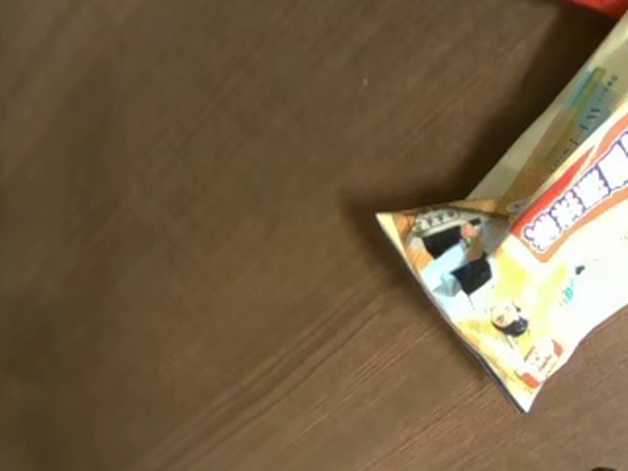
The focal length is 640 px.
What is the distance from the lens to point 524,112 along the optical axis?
381mm

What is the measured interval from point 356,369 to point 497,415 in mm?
91

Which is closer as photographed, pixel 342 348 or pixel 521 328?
pixel 521 328

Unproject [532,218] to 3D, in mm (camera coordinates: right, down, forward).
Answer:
(109, -8, 330)

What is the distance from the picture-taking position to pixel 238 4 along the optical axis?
42.5cm

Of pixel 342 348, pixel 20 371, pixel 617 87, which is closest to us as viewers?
pixel 617 87

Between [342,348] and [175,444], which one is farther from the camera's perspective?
[175,444]

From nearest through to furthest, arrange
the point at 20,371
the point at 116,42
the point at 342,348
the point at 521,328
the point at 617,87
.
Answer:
the point at 617,87 < the point at 521,328 < the point at 342,348 < the point at 116,42 < the point at 20,371

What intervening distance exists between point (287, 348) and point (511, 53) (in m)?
0.229

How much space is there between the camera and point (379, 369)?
16.27 inches

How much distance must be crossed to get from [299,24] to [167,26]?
9.5cm

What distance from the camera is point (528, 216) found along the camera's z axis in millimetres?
329

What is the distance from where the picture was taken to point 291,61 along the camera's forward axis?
0.417 meters

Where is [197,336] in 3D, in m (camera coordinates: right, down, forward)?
(-0.084, 0.072, 0.448)

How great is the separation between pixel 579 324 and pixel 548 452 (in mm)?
89

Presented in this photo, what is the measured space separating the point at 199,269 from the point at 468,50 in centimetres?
22.4

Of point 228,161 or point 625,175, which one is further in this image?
point 228,161

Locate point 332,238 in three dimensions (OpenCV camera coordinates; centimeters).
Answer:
(1.1, 0.2, 41.7)

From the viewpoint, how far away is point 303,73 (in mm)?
416

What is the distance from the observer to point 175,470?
461mm

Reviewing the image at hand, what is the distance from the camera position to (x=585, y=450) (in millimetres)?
382

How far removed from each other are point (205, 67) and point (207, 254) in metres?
0.127

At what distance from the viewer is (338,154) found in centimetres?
41.2
